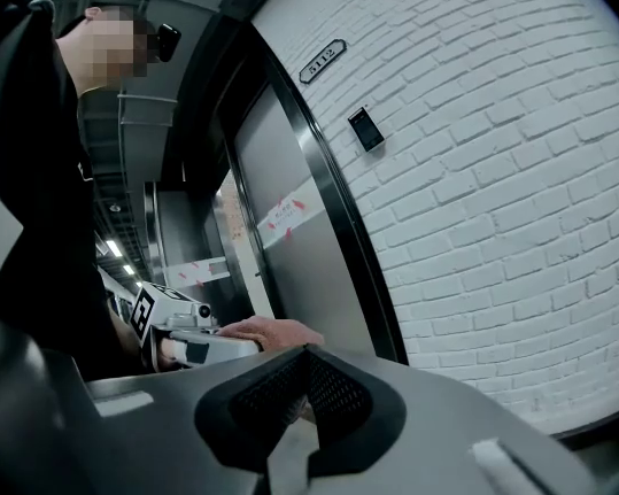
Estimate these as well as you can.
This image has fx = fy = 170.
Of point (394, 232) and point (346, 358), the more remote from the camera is point (394, 232).
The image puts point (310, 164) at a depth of 63.8 cm.
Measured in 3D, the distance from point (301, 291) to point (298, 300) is 8.5 cm.
